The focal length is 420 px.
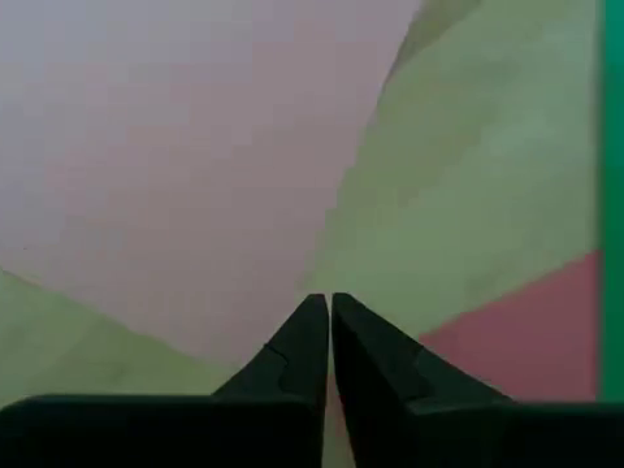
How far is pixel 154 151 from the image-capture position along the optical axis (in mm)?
156

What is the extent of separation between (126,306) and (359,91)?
116 millimetres

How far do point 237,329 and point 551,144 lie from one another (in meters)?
0.125

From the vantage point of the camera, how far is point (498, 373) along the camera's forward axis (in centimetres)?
12.1

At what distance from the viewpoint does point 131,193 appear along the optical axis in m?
0.148

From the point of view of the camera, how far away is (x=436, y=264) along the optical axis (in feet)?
0.438

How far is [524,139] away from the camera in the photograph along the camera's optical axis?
0.506ft

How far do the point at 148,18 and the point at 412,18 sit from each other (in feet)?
0.385

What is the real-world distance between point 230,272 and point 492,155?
3.91 inches

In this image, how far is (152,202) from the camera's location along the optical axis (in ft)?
0.480

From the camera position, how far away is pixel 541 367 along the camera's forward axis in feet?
0.397

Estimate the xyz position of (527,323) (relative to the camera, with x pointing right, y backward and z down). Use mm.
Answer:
(61, -125, 26)

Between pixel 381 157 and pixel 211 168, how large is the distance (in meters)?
0.062

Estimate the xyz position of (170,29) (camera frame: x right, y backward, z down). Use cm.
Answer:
(-6.3, -18.4, -9.2)

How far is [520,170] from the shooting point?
149mm

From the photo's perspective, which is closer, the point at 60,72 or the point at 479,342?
the point at 479,342

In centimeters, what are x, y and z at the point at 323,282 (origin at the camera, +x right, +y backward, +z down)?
(0.3, -13.4, 1.5)

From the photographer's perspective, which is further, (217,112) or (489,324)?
(217,112)

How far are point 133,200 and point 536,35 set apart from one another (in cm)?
16.8

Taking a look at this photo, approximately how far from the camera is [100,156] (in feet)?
0.512
